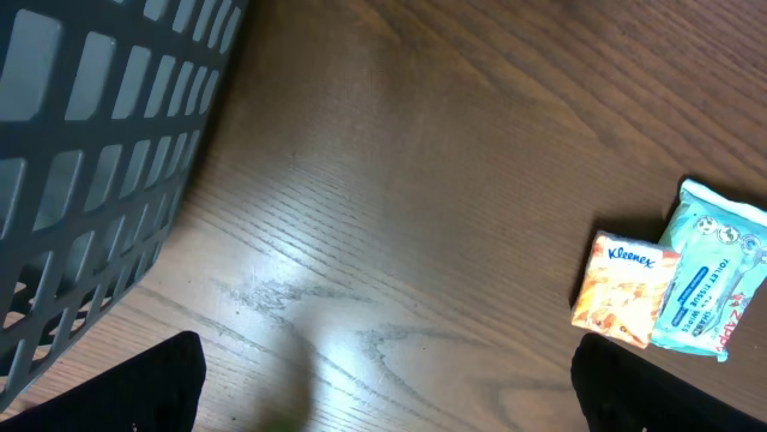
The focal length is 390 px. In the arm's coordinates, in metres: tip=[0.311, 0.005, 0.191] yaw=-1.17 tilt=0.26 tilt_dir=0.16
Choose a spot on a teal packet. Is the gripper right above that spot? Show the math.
Teal packet: at (714, 233)
Spot straight below the gripper: (368, 207)
Gap right in the image ≈ 0.254 m
Gap up in the image ≈ -0.014 m
Image right, in the arm's axes = (cos(yaw), sin(yaw)) = (cos(-1.17), sin(-1.17)) = (0.390, -0.921)
Image up, in the arm's axes = (-sin(yaw), cos(yaw)) = (0.921, 0.390)
Move = gap right × image right + gap up × image up = 0.254 × (0.390, -0.921) + (-0.014) × (0.921, 0.390) = (0.086, -0.239) m
New position = tip + move = (0.311, 0.005) + (0.086, -0.239) = (0.397, -0.234) m
Length of the move = √(0.086² + (-0.239)²) = 0.254 m
Lined up (within 0.02 m)? 0.254 ≥ 0.02, so no
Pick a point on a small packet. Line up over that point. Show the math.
Small packet: at (632, 264)
Spot straight below the gripper: (368, 207)
Gap right in the image ≈ 0.191 m
Gap up in the image ≈ -0.036 m
Image right, in the arm's axes = (cos(yaw), sin(yaw)) = (cos(-1.17), sin(-1.17)) = (0.390, -0.921)
Image up, in the arm's axes = (-sin(yaw), cos(yaw)) = (0.921, 0.390)
Move = gap right × image right + gap up × image up = 0.191 × (0.390, -0.921) + (-0.036) × (0.921, 0.390) = (0.041, -0.190) m
New position = tip + move = (0.311, 0.005) + (0.041, -0.190) = (0.352, -0.185) m
Length of the move = √(0.041² + (-0.190)²) = 0.194 m
Lined up before the move (within 0.02 m)? 0.194 ≥ 0.02, so no
